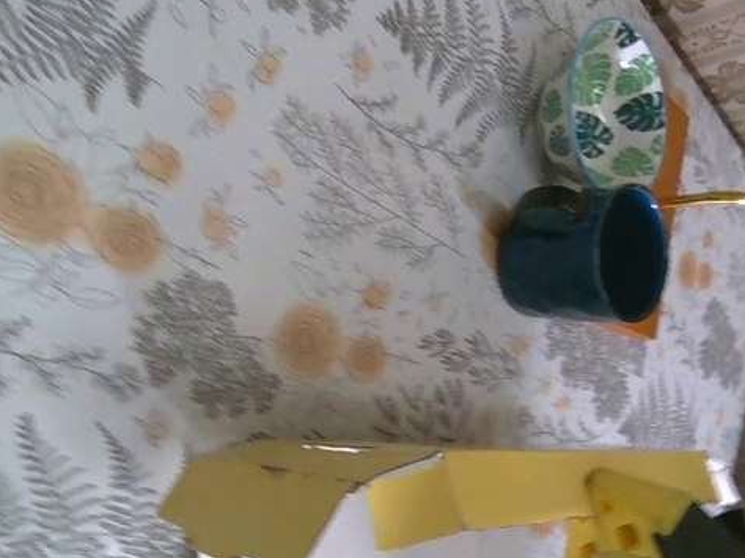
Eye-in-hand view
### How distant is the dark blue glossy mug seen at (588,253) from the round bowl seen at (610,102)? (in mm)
~175 mm

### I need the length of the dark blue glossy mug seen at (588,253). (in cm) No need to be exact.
~12 cm

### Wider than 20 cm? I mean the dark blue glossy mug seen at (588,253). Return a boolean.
false

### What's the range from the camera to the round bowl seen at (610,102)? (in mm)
~469 mm

